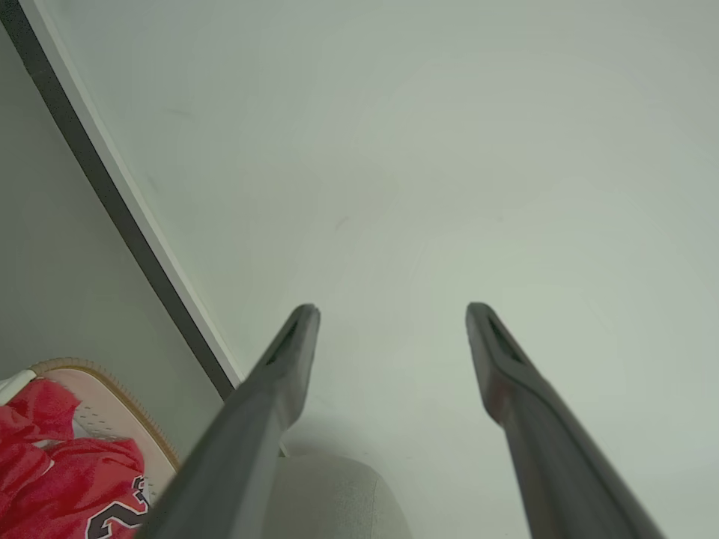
**Is pixel <73, 511> further away from the camera than pixel <699, 197>? Return JSON.**
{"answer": false}

**Locate the jersey with one point. Return JSON.**
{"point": [16, 464]}

**Where in the image do you see the basket, and how far from the camera (in inches)? Return JSON.**
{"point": [128, 419], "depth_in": 17.3}

